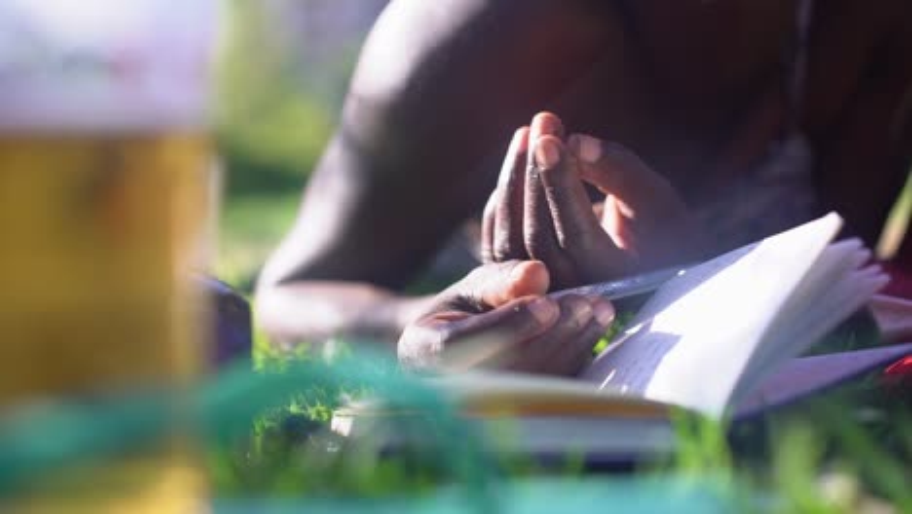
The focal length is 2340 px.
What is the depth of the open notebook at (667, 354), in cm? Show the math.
Endpoints: (362, 438), (867, 249)
Real size ~ 28.9 cm
Size in pixels = sqrt((867 - 362)**2 + (438 - 249)**2) = 539 px
Depth = focal length * real size / size in pixels = 2340 * 28.9 / 539 = 125.5 cm
